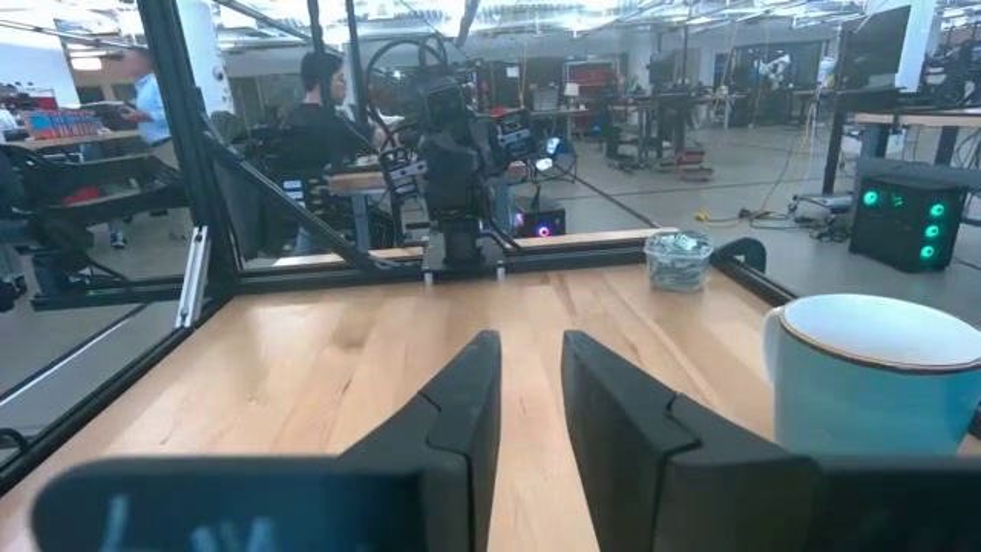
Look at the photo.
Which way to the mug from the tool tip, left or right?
Right.
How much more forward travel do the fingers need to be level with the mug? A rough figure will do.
12 cm.
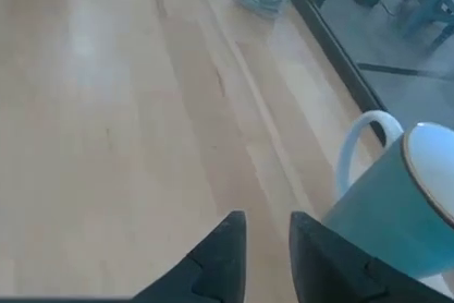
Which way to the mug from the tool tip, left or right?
Right.
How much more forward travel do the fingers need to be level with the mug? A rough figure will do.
9 cm.
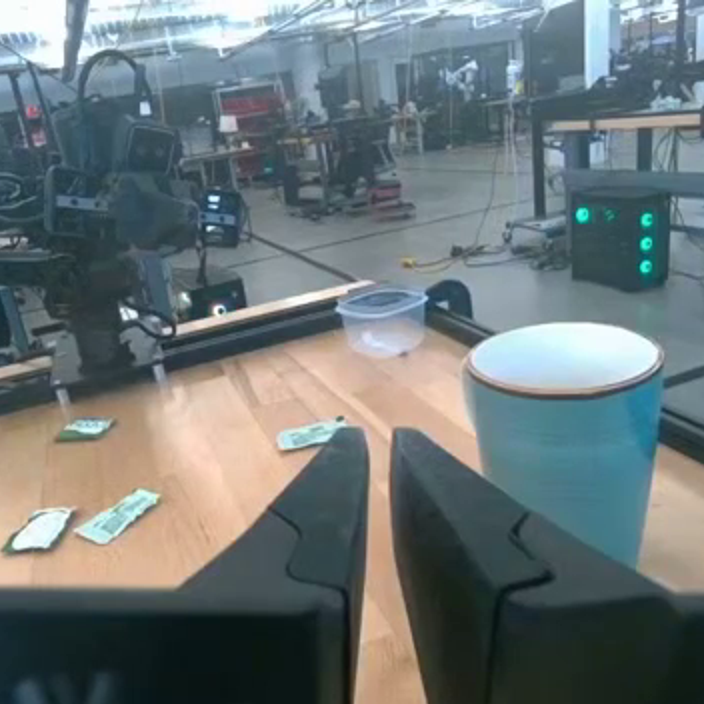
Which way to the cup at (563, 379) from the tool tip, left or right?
Right.
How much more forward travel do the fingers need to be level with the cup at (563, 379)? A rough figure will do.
19 cm.
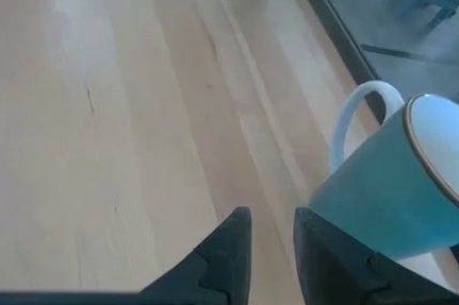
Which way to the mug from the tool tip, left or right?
Right.
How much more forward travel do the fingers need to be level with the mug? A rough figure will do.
8 cm.
